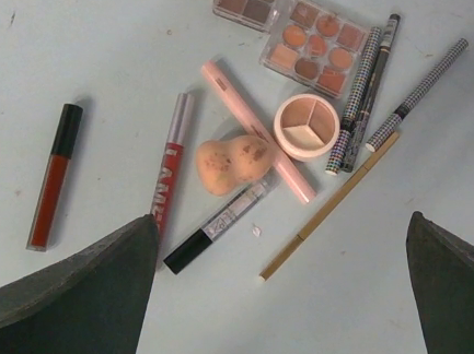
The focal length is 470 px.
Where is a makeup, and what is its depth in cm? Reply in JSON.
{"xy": [67, 130], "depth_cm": 33.0}
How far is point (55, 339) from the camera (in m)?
0.082
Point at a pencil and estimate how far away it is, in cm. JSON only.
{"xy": [372, 160], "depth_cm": 36.4}
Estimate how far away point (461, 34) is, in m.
0.404
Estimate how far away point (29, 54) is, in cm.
34.8
